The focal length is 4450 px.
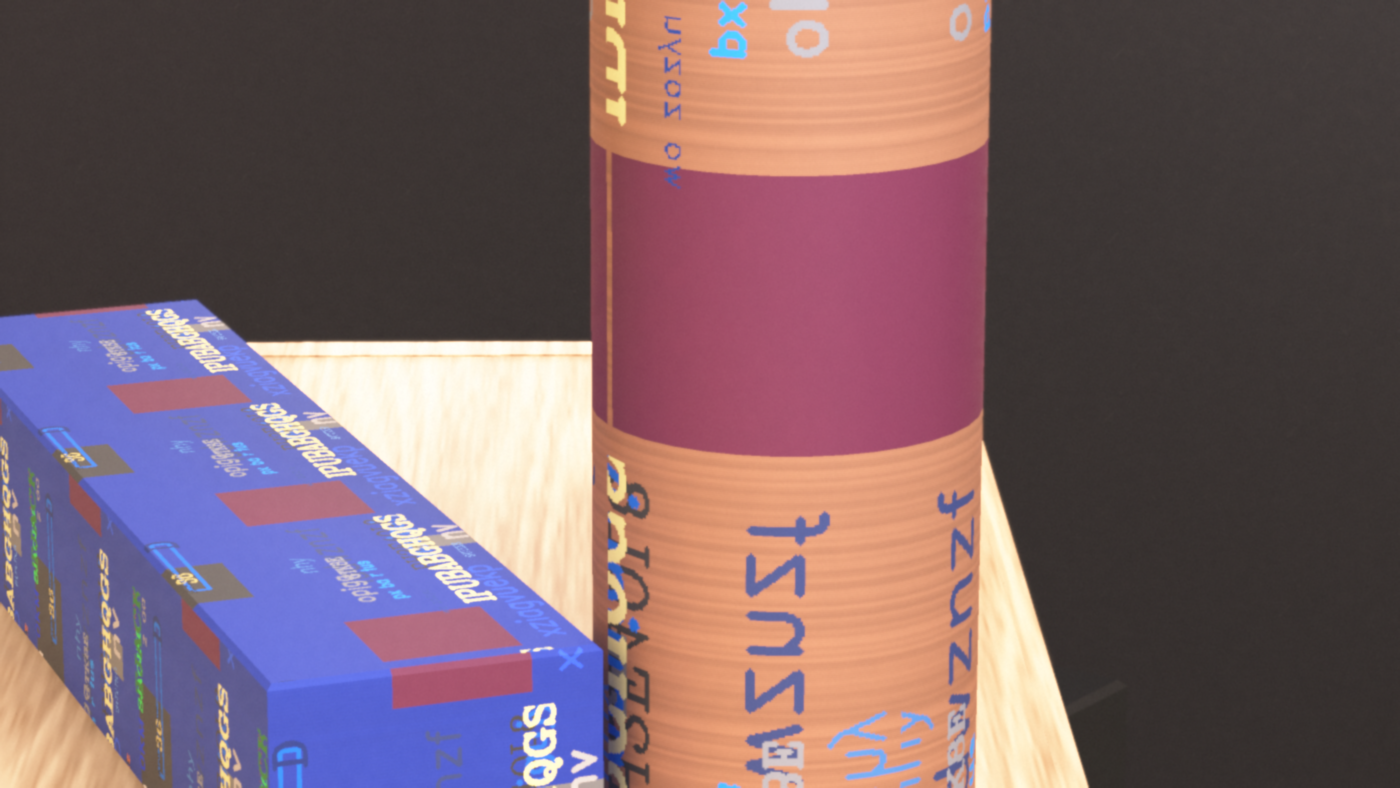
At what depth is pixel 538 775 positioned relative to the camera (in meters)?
0.593

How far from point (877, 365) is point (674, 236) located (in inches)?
1.23

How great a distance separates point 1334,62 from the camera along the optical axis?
155.90 inches

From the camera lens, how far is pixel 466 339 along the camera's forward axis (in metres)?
4.267

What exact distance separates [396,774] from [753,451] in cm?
6.4

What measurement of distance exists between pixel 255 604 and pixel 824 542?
0.267 feet

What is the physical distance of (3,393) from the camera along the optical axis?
71.3cm

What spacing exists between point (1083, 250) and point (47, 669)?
11.178ft

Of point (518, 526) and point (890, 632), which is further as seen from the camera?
point (518, 526)

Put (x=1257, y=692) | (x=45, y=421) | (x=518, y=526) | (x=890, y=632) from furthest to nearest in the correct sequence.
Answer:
(x=1257, y=692) > (x=518, y=526) > (x=45, y=421) > (x=890, y=632)

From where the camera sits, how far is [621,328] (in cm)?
58.7

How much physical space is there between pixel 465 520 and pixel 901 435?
204mm

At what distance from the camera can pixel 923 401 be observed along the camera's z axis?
58.4 centimetres

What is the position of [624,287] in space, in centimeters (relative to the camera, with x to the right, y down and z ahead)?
(-1.0, -1.4, 58.5)

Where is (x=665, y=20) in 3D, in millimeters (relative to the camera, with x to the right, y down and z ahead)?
(-4, -48, 570)

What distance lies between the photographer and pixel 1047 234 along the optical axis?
13.372 ft

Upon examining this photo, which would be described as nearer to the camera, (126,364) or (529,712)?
(529,712)

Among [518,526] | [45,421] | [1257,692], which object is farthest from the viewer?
[1257,692]

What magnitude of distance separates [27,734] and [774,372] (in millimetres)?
154

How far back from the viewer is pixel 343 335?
14.117 feet

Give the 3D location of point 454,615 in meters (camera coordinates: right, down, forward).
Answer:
(-0.033, 0.030, 0.603)

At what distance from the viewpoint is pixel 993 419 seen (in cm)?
413.6
